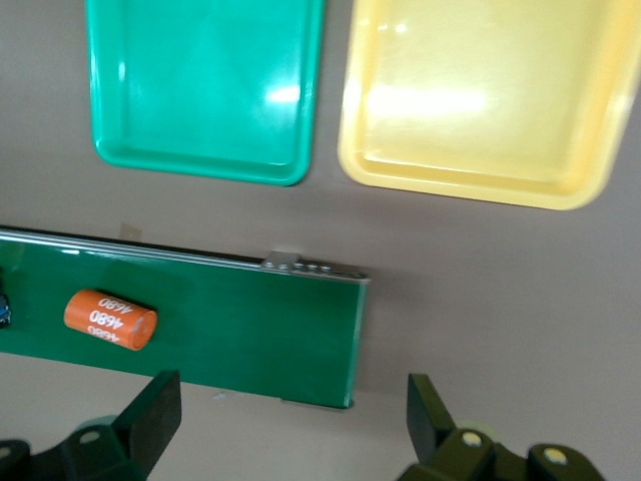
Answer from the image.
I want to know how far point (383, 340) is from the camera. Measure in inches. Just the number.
18.9
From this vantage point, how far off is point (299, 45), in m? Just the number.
0.407
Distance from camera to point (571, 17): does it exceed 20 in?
nope
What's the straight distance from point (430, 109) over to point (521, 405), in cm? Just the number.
37.4
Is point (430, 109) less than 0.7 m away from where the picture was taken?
yep
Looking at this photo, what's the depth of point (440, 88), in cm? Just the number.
40.0
